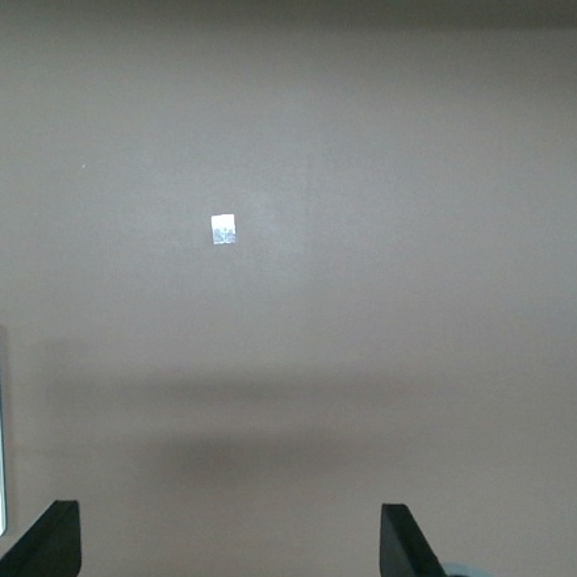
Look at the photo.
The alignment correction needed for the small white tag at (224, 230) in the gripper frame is 3.4 centimetres to the left and 12.6 centimetres up.
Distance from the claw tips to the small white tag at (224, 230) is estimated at 42.2 centimetres.
